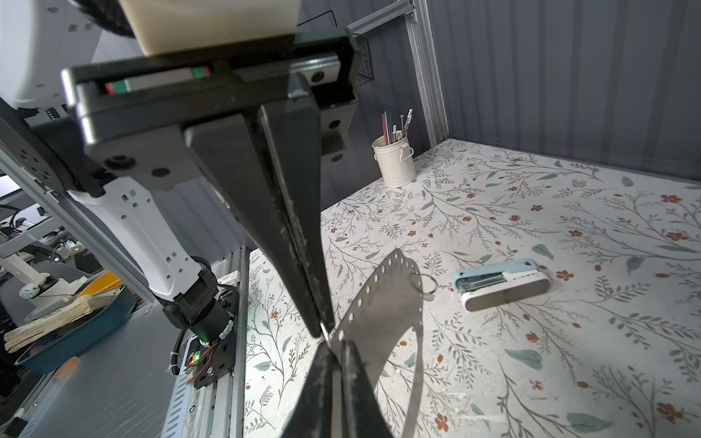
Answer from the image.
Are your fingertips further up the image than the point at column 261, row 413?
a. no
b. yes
b.

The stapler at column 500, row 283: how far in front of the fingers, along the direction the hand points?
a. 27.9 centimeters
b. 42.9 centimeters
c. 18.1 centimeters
c.

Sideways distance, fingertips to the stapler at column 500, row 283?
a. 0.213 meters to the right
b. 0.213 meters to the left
a.

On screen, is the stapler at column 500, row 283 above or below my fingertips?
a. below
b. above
b.

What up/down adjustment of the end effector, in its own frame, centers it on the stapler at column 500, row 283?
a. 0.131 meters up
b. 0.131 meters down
b.

